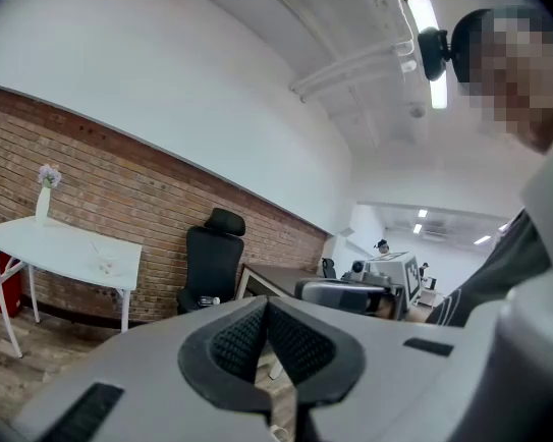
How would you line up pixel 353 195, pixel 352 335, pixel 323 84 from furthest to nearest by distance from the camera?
pixel 353 195
pixel 323 84
pixel 352 335

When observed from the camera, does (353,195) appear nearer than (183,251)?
No

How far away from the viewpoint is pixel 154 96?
0.667m

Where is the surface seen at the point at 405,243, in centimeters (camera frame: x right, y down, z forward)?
(573.1, 101.4, 570.7)

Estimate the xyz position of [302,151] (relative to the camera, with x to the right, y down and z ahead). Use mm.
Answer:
(323, -837, 1741)

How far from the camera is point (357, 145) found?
2518 millimetres

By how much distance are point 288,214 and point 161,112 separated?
1613 millimetres

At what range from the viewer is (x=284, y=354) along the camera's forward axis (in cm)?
8.1

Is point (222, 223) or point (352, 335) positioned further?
point (222, 223)

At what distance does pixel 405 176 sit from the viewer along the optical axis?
2048 mm

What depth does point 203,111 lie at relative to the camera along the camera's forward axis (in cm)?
92.5

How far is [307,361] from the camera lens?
0.062 m

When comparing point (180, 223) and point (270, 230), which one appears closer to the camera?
point (180, 223)

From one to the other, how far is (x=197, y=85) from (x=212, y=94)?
13.9cm

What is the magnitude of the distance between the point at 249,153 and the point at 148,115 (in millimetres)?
822

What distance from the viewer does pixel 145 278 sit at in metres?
0.910

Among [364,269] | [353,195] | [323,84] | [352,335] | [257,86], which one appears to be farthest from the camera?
[353,195]

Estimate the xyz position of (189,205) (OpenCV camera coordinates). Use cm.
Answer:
(-68.0, -12.5, 110.1)

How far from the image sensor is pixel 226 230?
1.182 metres

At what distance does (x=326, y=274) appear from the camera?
220.5cm

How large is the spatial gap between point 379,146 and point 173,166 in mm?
3246

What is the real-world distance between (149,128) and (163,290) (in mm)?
1220

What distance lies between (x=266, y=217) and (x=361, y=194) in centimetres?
183.6
